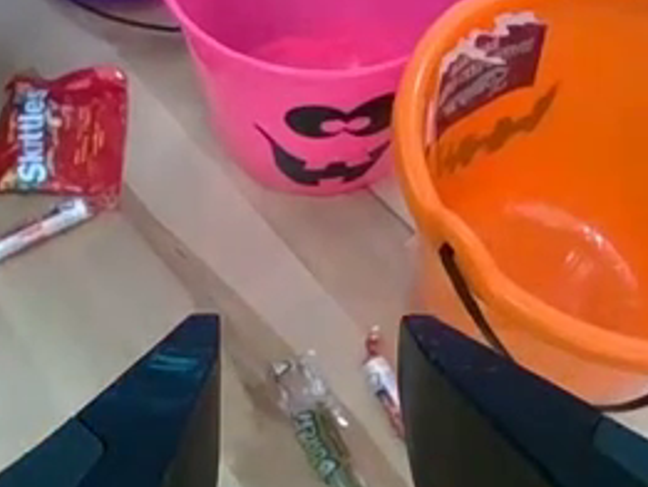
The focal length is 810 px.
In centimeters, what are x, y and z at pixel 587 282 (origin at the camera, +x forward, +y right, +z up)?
(39.7, 12.3, -1.8)

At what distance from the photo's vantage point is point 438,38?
0.304 m

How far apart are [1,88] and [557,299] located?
323mm

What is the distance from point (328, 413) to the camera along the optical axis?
373 mm

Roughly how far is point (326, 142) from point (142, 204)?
4.36 inches

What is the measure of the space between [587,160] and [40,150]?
0.277 metres

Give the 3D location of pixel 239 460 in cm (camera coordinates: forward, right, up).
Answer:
(36.0, -3.8, -9.6)

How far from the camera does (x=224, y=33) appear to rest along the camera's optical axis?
43.1 cm

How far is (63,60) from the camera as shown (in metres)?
0.464

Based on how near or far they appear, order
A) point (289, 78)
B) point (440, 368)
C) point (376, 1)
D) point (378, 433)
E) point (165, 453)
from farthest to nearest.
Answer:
point (376, 1) → point (378, 433) → point (289, 78) → point (440, 368) → point (165, 453)

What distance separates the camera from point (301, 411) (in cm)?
37.2

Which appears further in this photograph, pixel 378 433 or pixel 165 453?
pixel 378 433

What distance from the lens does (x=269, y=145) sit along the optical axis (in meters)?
0.384

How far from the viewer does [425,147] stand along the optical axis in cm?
30.5

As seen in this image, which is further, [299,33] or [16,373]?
[299,33]

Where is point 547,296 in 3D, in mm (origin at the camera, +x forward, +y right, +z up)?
(393, 104, -25)

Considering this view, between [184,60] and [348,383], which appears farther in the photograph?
[184,60]

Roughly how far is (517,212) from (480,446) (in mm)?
337

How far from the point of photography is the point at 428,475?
9.8 centimetres

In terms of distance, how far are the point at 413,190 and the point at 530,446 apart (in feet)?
0.665

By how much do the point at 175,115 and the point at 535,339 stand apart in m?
0.259

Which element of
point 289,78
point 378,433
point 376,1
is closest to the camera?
point 289,78

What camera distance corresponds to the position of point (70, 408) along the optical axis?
1.205 ft
